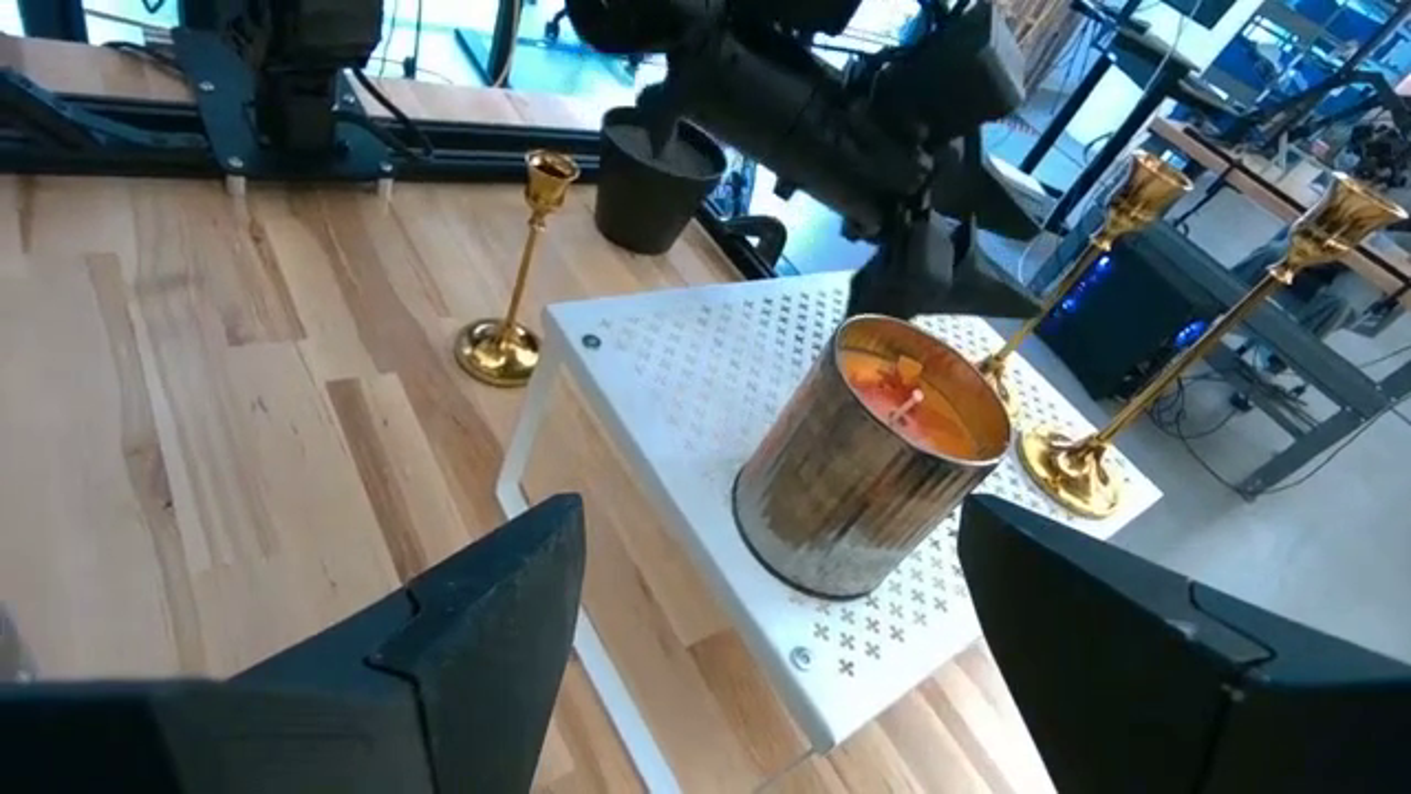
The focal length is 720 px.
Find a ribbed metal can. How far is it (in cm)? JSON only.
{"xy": [845, 495], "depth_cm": 25.5}
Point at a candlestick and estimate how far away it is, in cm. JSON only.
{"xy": [1065, 462], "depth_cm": 41.0}
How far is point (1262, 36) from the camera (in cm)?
345.5
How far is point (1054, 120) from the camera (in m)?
3.709
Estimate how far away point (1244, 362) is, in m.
3.035
